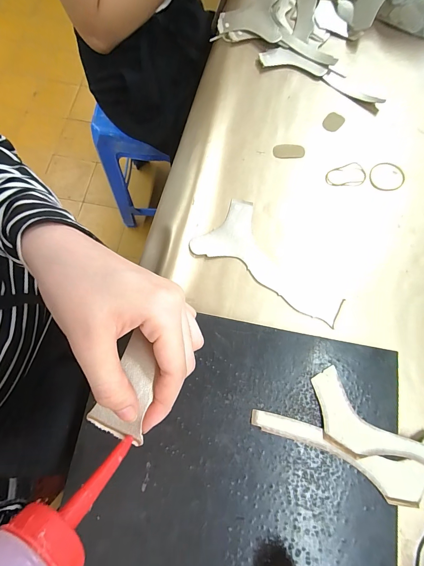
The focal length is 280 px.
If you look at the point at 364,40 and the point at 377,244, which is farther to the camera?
the point at 364,40

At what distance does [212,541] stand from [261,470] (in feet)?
0.235

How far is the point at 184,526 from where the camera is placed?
25.4cm

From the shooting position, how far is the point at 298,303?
12.92 inches

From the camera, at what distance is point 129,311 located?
15.9 centimetres

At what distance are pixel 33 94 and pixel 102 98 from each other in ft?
3.237

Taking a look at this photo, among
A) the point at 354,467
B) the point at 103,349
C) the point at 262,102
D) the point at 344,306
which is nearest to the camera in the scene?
the point at 103,349

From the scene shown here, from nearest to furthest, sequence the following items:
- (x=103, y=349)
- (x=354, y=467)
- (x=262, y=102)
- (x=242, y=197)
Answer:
1. (x=103, y=349)
2. (x=354, y=467)
3. (x=242, y=197)
4. (x=262, y=102)

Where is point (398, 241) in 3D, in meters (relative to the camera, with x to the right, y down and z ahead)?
(0.229, -0.051, 0.348)

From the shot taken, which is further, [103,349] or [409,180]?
[409,180]

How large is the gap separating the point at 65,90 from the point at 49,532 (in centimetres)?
155.0

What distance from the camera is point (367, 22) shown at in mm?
415

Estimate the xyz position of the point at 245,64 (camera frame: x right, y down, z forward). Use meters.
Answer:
(0.050, -0.322, 0.420)

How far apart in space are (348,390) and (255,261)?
0.168 meters

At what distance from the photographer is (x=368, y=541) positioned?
0.822ft

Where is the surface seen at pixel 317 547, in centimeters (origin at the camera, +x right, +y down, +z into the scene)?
(9.3, 23.2, 25.0)

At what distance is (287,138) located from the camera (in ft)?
1.259

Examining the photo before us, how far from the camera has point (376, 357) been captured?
290 millimetres

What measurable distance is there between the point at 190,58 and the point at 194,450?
0.685 m

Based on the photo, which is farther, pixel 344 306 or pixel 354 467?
pixel 344 306

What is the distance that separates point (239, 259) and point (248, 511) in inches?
9.88

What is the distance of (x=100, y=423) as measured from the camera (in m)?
0.171

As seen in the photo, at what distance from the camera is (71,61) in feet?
4.152
